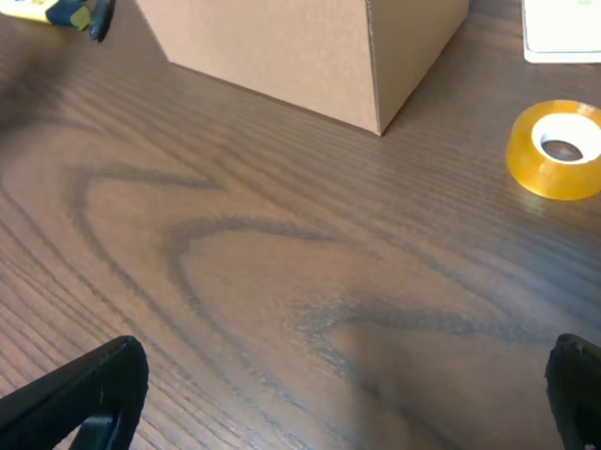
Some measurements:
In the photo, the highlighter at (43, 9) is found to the left of the gripper.
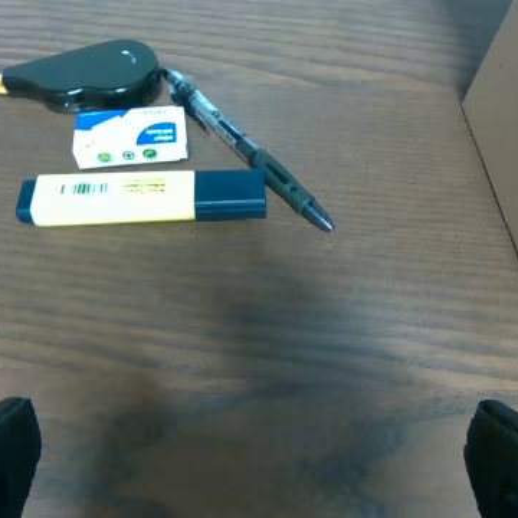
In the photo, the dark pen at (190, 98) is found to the left of the gripper.
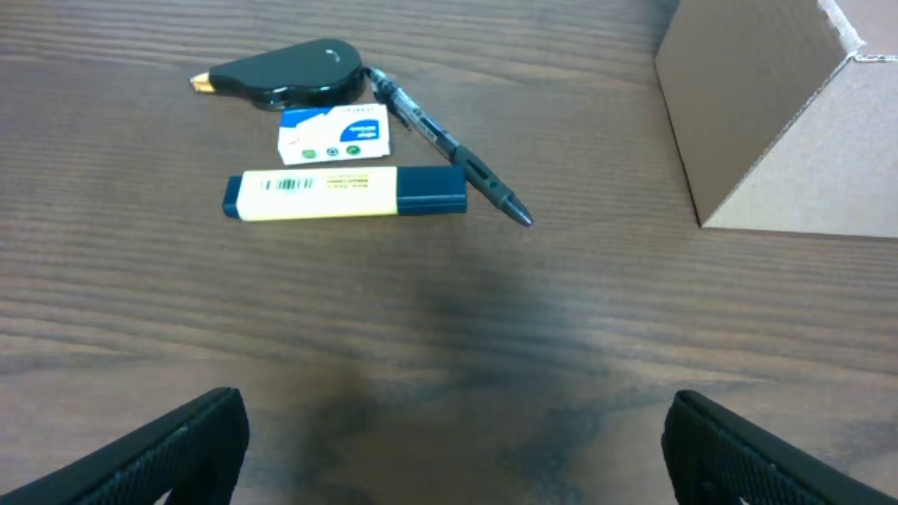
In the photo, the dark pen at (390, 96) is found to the left of the gripper.
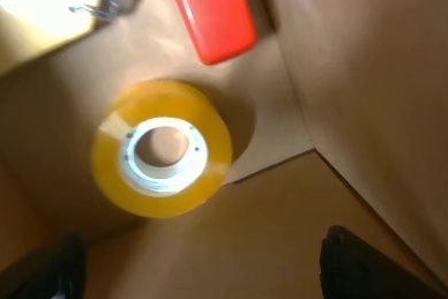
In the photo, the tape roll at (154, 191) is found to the left of the gripper.
